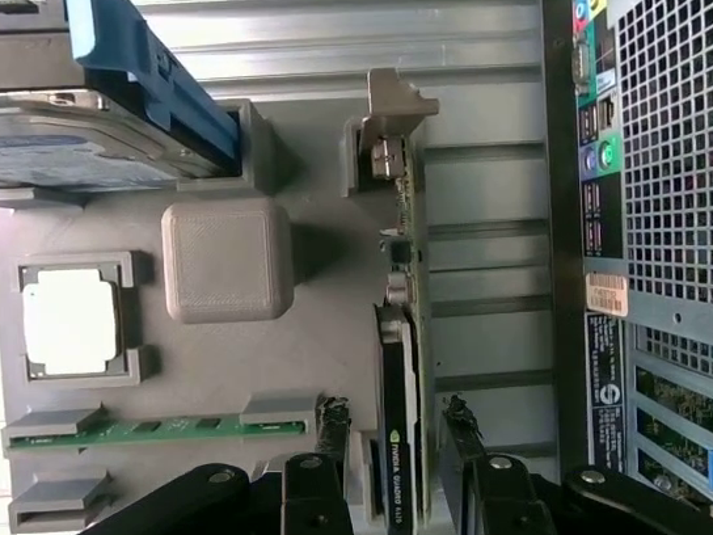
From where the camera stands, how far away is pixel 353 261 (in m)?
0.262

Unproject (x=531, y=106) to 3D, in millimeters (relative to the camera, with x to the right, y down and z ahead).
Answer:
(91, -83, 263)

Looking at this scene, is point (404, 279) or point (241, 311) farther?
point (404, 279)

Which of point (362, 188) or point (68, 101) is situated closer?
point (68, 101)

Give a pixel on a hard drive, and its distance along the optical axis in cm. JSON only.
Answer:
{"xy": [72, 158], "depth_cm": 17.1}

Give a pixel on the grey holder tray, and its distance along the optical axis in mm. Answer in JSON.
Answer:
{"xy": [323, 340], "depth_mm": 264}

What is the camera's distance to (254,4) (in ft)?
0.858

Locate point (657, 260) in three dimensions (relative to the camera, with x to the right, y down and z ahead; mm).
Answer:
(113, -3, 190)

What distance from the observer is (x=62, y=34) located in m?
0.109

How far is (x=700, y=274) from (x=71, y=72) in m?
0.187

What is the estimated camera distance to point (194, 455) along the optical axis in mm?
265

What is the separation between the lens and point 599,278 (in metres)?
0.232

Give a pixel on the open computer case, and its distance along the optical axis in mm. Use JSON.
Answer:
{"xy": [687, 143], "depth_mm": 170}

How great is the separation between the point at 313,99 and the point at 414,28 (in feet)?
0.208

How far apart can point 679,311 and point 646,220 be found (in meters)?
0.039

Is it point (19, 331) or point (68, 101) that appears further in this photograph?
point (19, 331)

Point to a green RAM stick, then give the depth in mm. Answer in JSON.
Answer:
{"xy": [151, 429], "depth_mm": 248}

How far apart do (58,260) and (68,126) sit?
14.2 centimetres

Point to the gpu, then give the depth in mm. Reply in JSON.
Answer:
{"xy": [400, 380], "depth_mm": 187}

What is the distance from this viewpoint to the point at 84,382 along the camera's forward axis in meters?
0.251

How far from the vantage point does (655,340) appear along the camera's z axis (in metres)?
0.219

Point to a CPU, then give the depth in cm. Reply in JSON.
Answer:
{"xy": [72, 324], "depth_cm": 24.5}

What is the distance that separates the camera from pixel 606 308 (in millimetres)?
228
